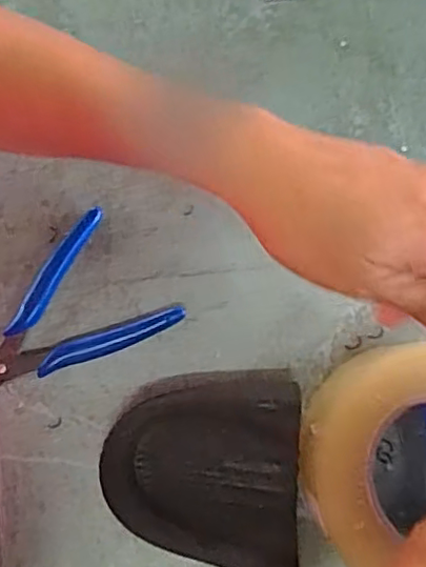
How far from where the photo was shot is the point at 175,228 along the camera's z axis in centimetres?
38.2

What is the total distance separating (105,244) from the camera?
0.38 metres

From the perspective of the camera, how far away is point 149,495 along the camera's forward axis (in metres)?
0.34

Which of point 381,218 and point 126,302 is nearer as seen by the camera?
point 381,218

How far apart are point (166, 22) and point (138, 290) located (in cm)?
18.2

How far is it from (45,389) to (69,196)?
118mm

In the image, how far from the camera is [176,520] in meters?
0.34

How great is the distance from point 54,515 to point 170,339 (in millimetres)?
118

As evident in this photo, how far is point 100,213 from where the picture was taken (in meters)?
0.38

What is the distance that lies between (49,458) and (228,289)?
14.2cm

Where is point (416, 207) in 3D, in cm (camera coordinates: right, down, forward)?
(7.3, -2.8, 22.4)

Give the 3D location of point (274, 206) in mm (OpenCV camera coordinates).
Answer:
(23, -29, 235)

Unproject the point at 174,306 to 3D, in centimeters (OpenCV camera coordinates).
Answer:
(-2.3, 1.3, 37.0)

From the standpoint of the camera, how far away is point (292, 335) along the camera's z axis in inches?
14.91

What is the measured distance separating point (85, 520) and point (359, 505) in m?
0.15

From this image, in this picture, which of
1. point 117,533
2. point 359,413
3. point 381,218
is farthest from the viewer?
point 117,533

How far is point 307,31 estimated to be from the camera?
15.91 inches

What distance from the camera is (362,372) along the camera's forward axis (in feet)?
1.09

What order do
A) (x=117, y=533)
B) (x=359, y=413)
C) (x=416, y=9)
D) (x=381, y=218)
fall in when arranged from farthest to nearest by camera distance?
(x=416, y=9) → (x=117, y=533) → (x=359, y=413) → (x=381, y=218)

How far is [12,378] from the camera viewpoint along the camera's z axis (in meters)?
0.37

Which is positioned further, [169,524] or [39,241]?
[39,241]

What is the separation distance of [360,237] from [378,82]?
0.21 m

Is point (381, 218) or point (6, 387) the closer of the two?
point (381, 218)
